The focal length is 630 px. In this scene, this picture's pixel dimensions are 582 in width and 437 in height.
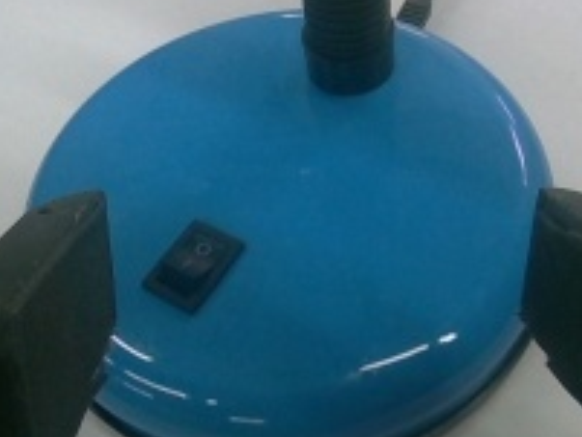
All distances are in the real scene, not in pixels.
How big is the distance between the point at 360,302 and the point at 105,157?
80 mm

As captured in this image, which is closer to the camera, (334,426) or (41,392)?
(41,392)

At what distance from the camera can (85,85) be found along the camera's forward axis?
0.742 ft

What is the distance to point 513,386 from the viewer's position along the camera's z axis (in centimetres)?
14.8

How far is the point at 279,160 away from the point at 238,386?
0.196 ft

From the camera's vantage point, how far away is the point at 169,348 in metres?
0.136

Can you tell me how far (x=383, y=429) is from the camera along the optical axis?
13.2 centimetres

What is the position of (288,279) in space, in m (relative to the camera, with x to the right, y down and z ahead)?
(-0.001, 0.014, 0.143)

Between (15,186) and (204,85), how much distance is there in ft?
0.237

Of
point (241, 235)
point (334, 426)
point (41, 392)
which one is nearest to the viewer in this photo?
point (41, 392)

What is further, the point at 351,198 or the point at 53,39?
the point at 53,39

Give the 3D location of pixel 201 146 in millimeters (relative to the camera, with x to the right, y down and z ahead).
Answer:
(-24, -19, 168)

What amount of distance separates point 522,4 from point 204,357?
0.174 meters

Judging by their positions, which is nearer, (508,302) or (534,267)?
(534,267)

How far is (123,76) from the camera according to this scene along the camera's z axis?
18.8 cm

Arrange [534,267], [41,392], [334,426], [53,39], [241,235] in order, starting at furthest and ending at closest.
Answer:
[53,39]
[241,235]
[334,426]
[534,267]
[41,392]

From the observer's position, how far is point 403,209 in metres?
0.151

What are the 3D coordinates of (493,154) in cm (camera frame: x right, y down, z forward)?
(5.0, -1.6, 15.8)

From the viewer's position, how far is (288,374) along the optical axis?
13.1 cm

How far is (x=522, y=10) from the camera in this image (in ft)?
0.742

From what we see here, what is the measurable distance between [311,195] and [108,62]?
0.119 meters

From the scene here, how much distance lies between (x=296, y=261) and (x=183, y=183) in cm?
3.8

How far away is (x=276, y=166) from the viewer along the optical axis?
161 millimetres
